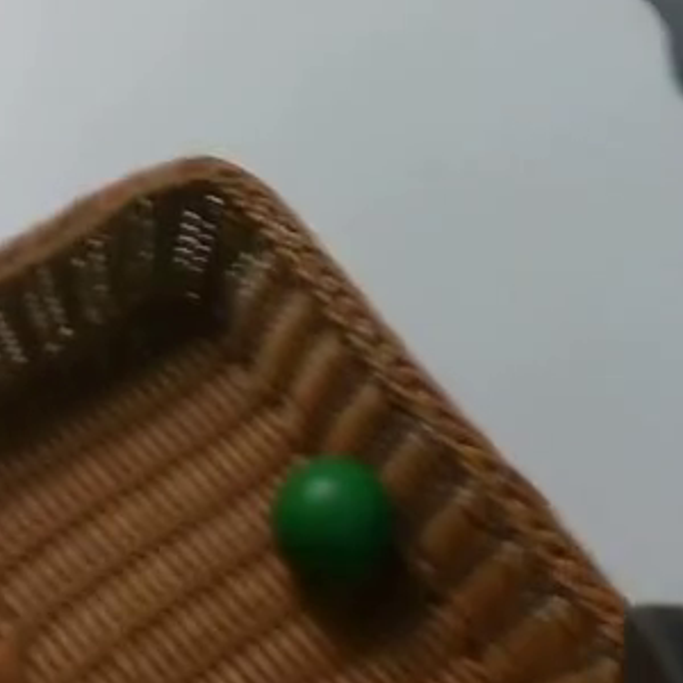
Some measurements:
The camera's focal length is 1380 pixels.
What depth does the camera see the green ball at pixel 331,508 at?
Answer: About 50.2 centimeters from the camera.
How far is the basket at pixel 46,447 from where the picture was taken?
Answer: Its depth is about 53.3 centimeters.
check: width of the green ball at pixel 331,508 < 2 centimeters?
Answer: no
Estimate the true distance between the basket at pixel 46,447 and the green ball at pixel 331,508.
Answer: About 11.2 centimeters apart.
